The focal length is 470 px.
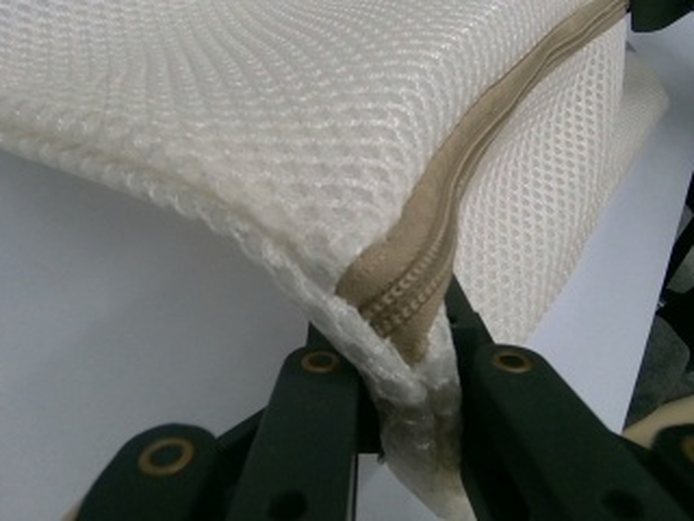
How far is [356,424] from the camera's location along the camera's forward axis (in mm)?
61

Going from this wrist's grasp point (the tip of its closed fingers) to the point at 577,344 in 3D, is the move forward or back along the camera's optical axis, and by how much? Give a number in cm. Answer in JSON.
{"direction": "forward", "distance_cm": 5.6}

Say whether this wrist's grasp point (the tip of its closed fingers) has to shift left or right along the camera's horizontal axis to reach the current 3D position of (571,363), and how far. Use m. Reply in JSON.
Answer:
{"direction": "right", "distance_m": 0.070}

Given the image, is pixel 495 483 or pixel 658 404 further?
pixel 658 404

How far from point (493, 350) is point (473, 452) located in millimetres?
16

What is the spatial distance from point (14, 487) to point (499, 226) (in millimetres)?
130

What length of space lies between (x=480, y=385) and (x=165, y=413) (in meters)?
0.070

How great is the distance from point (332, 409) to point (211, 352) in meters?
0.060

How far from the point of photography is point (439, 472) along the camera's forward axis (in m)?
0.077

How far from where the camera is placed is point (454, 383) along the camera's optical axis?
0.074 metres

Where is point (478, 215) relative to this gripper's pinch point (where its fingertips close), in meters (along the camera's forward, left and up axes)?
(0.023, -0.030, 0.020)

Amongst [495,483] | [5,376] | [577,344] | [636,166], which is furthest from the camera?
[636,166]

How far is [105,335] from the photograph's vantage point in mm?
105

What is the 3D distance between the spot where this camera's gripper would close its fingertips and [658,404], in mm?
227

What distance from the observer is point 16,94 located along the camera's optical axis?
8.9 centimetres

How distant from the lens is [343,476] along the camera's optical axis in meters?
0.051

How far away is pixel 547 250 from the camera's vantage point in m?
0.146

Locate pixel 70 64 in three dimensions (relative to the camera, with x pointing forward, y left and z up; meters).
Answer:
(0.103, 0.062, 0.044)

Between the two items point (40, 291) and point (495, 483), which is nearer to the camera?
point (495, 483)

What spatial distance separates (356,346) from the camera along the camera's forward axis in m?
0.072

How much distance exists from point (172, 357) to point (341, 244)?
5.8 centimetres

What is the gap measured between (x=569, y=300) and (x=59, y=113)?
0.171m

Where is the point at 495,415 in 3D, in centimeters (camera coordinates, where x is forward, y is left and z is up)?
(6.2, -1.9, -2.0)

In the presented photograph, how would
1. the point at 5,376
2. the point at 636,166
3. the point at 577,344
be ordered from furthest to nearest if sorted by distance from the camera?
the point at 636,166, the point at 577,344, the point at 5,376

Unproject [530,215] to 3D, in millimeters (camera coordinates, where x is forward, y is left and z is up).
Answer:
(147, -57, 14)

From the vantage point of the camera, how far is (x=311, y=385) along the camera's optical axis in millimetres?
68

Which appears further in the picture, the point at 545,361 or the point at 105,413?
the point at 105,413
